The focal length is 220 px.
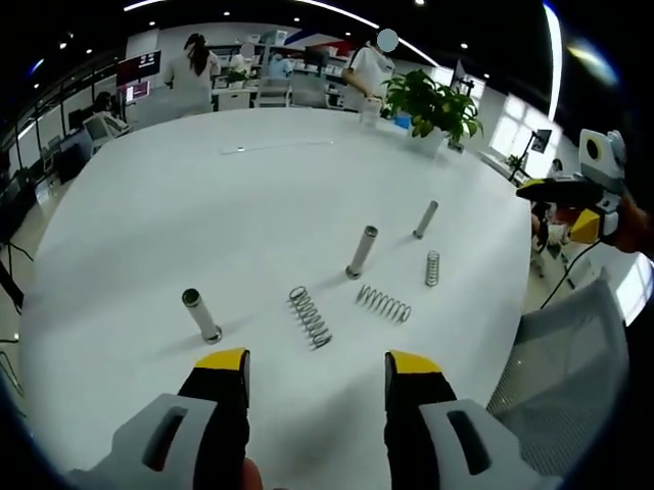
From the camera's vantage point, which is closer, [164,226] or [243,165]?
[164,226]

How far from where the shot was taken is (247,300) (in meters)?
0.177

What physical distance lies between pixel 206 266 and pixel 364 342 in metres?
0.162

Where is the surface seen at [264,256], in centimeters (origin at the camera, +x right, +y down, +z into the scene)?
(-5.9, 0.2, 21.4)

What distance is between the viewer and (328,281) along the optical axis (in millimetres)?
207

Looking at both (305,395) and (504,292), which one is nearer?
(305,395)

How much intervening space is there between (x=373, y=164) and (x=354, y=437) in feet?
1.640

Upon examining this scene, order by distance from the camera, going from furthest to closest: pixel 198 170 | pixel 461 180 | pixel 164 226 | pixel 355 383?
pixel 461 180, pixel 198 170, pixel 164 226, pixel 355 383

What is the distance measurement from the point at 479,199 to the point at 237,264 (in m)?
0.659

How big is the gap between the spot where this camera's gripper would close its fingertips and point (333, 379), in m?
0.045

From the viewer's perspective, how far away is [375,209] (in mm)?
317

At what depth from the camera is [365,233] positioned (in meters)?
0.180

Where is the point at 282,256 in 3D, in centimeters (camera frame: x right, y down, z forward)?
(-4.0, 0.2, 21.9)

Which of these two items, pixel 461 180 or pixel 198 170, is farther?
pixel 461 180

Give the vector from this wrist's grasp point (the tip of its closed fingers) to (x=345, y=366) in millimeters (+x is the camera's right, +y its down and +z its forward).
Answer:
(15, 29, 36)

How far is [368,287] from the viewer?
202mm

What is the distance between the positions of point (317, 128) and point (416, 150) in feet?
1.257

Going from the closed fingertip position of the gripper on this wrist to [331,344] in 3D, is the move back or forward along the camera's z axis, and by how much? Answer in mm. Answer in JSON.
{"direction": "forward", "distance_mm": 48}

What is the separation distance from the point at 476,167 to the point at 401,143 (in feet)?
1.983

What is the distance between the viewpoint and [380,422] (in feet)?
0.398

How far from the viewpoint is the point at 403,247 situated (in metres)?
0.266

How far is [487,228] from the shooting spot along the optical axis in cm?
38.1

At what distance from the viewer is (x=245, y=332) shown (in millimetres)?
156

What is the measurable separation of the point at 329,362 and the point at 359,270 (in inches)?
3.72

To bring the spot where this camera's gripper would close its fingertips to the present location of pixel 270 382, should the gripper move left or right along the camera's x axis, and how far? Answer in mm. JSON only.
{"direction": "left", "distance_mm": 41}

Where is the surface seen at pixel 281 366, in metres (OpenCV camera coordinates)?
(-0.030, 0.083, 0.143)

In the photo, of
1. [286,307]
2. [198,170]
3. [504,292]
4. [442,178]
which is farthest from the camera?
[442,178]
